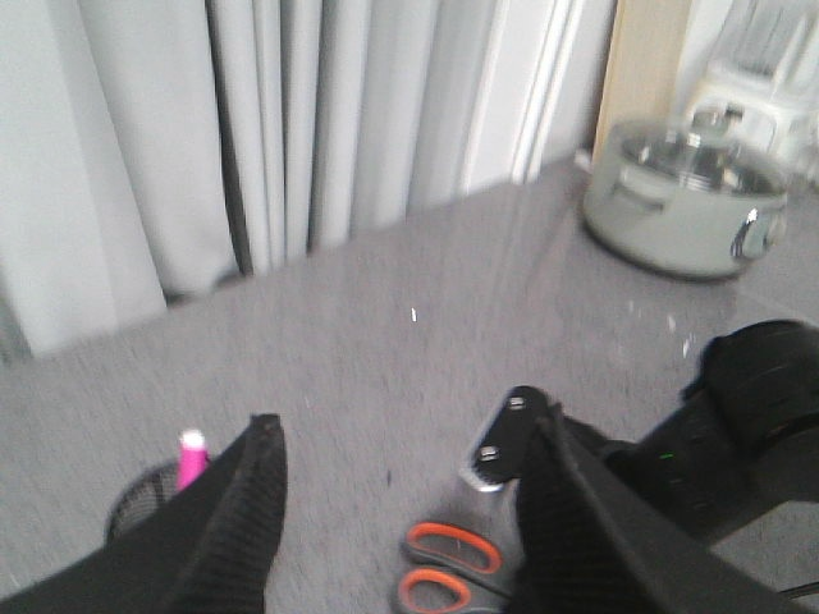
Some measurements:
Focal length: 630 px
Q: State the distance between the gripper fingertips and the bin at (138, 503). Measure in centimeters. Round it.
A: 30 cm
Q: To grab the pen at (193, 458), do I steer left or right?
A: left
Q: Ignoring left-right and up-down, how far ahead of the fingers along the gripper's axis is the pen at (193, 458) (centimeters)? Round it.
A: 21 cm
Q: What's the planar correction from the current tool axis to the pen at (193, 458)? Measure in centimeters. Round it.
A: 12 cm left, 15 cm down
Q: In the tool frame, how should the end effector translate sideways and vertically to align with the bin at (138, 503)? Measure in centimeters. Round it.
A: 15 cm left, 17 cm down
